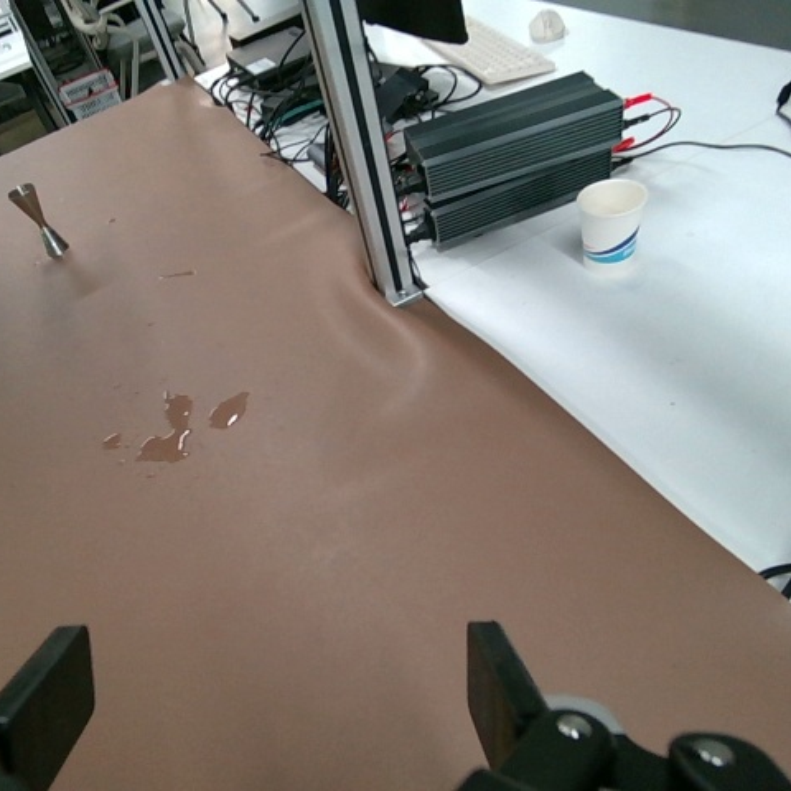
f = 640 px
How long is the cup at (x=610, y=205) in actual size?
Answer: 96 mm.
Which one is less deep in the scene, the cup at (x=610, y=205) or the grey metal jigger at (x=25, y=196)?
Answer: The cup.
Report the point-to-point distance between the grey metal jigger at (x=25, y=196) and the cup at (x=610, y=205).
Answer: 882 mm.
